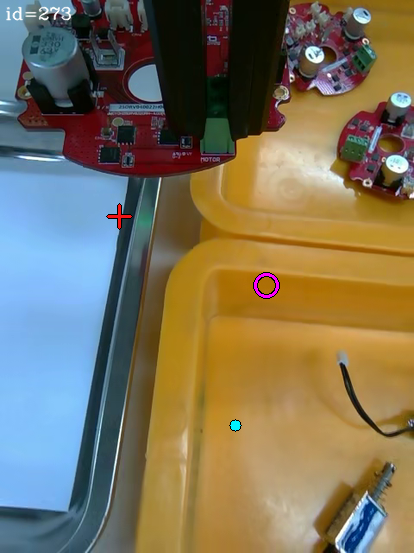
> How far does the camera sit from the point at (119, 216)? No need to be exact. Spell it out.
nine inches
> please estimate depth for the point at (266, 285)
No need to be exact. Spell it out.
seven inches
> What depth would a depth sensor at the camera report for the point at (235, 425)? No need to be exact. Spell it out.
seven inches
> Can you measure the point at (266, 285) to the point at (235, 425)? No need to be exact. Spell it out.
three inches
